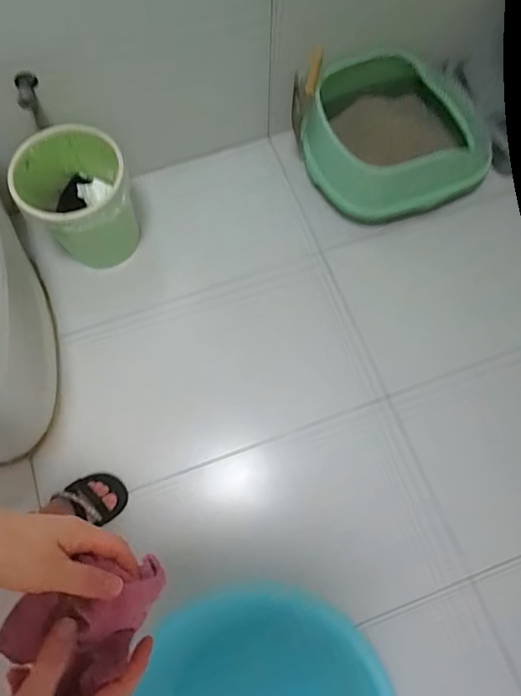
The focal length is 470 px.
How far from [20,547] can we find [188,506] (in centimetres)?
75.6

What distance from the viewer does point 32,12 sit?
69.5 cm

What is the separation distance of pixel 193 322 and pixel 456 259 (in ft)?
2.157

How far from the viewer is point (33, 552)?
13.34 inches

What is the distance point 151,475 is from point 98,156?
71.3 centimetres

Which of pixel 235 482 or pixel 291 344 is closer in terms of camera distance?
pixel 235 482

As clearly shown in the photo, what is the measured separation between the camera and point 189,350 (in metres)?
1.176

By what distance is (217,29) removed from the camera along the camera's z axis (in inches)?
35.21

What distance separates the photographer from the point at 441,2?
1.024m

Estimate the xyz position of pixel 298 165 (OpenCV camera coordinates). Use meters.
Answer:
(0.099, -0.472, 1.222)

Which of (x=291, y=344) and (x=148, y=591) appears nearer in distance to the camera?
(x=148, y=591)

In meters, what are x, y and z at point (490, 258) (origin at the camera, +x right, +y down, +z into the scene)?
(0.539, -0.209, 1.106)

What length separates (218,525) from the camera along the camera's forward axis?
42.87 inches

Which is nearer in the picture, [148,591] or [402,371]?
[148,591]

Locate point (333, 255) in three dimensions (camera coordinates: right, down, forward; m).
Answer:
(0.185, -0.234, 1.194)

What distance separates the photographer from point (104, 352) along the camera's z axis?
1.125 m

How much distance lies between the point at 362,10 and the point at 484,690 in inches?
57.43

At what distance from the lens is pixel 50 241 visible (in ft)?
3.446

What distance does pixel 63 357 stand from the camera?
108.6 centimetres

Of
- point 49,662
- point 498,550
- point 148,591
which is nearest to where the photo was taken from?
point 49,662

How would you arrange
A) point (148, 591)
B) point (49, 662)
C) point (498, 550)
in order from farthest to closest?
point (498, 550) > point (148, 591) > point (49, 662)

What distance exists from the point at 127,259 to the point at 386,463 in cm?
80.0

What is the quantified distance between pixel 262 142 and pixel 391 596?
1.156 metres
